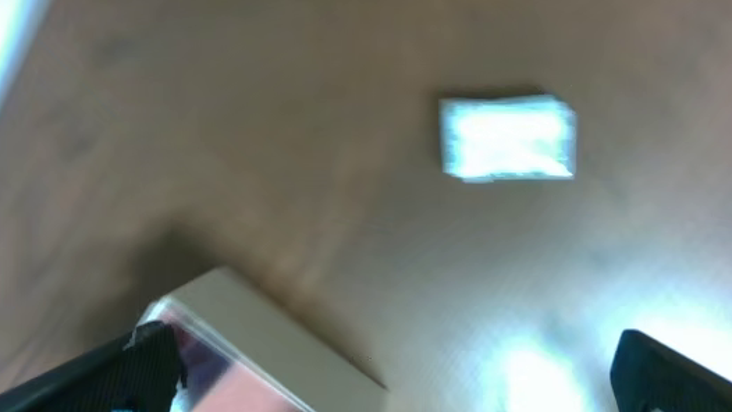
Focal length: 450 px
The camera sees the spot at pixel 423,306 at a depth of 38.9 cm.
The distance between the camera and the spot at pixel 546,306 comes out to 37.1 cm.
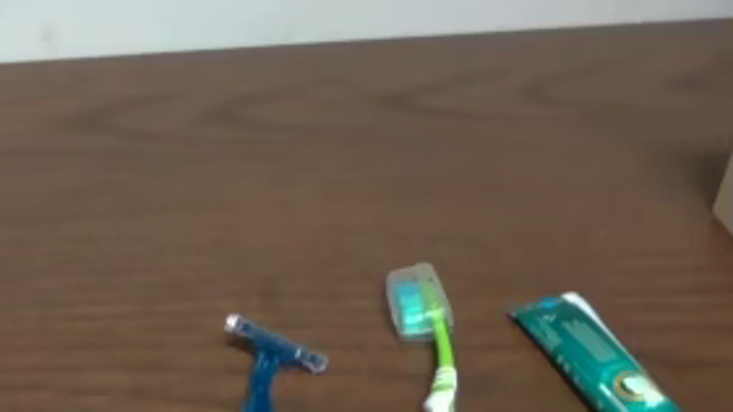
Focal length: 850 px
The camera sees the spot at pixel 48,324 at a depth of 35.7 cm.
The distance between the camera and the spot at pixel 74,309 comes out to 36.6 cm.
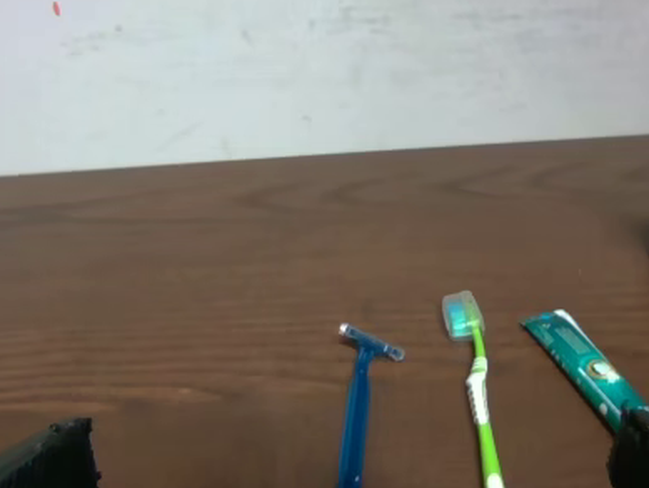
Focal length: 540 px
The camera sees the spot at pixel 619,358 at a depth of 33.5 cm.
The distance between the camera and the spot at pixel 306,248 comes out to 45.9 cm.
